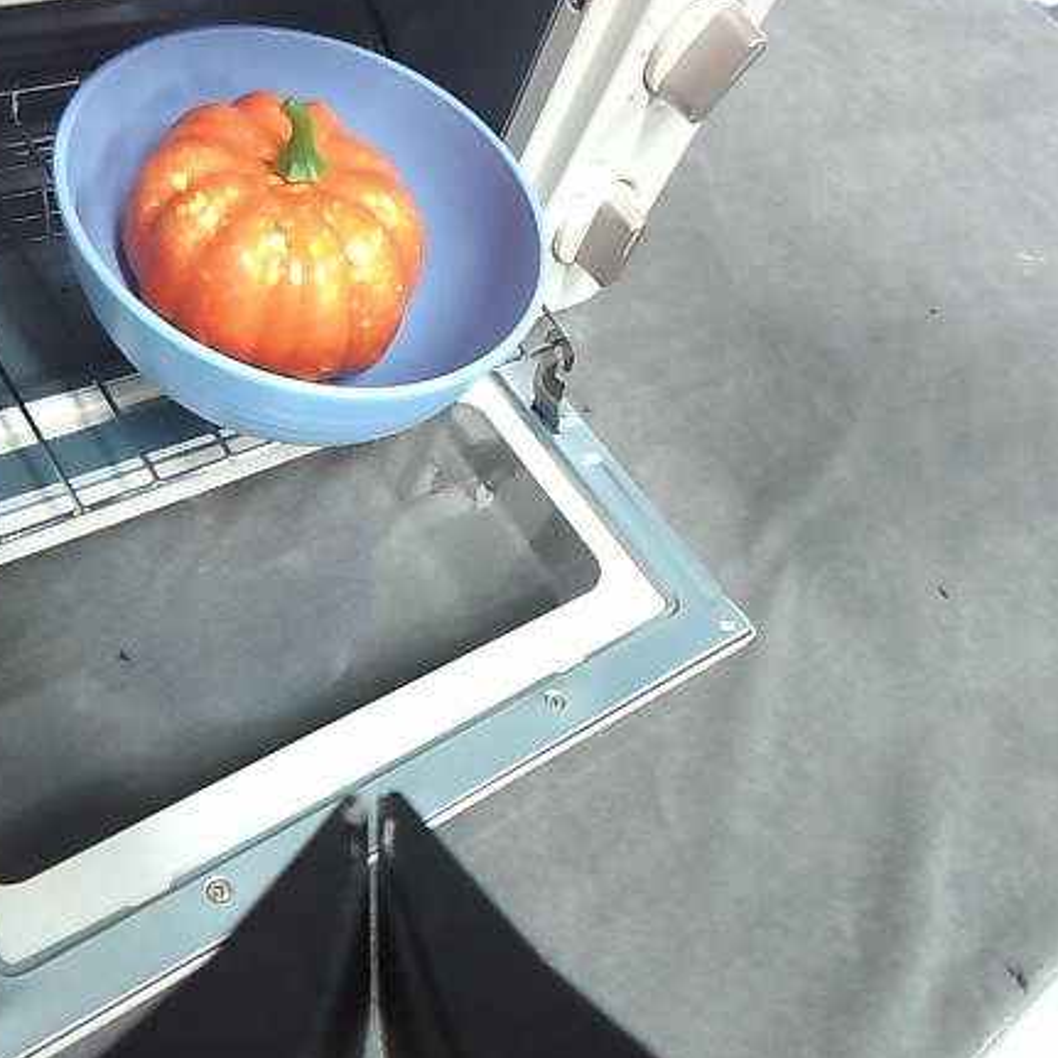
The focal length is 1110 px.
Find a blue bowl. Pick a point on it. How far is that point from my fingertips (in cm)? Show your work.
Where the fingertips would meet: pixel (373, 786), depth ≈ 13.3 cm
Blue bowl: pixel (484, 239), depth ≈ 34.9 cm
Forward = object depth - fingertip depth = 34.9 - 13.3 = 21.6 cm
Right of the fingertips ≈ 3.5 cm
Down from the fingertips ≈ -12.8 cm
Total distance = √(forward² + right² + down²) = √(21.6² + 3.5² + (-12.8)²) = 25.4 cm
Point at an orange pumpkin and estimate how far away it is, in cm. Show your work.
Pixel: (276, 234)
Opposite edges: (141, 174), (414, 287)
Apparent size = √((414 - 141)² + (287 - 174)²) = 295 px
True size ≈ 8.3 cm
Distance = focal length × true size / apparent size = 1110 × 8.3 / 295 = 31.2 cm
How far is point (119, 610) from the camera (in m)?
0.374
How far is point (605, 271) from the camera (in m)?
0.431
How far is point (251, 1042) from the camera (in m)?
0.076
